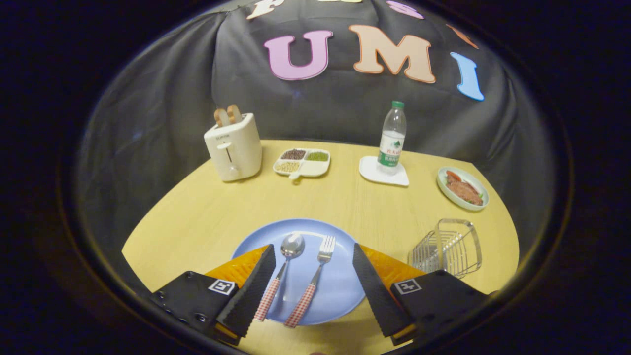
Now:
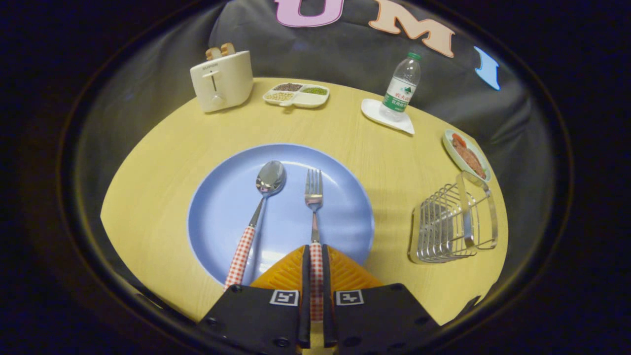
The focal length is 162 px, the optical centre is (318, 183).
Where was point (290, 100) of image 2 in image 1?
[297, 171]
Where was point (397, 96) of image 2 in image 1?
[389, 152]
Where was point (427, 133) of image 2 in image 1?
[421, 177]
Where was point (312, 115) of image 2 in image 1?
[318, 184]
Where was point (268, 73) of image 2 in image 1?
[273, 134]
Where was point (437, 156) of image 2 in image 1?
[432, 199]
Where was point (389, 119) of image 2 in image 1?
[385, 174]
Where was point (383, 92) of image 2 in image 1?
[377, 147]
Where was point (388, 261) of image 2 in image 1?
hidden
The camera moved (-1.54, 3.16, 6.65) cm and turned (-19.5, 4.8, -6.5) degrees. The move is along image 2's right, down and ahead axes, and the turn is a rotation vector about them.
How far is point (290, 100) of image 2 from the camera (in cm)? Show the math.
Match in image 1: (297, 171)
Lens distortion: too large to triangulate
Estimated depth: about 32.1 cm
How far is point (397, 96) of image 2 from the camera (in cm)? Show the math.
Match in image 1: (389, 152)
Lens distortion: too large to triangulate
Estimated depth: about 28.5 cm
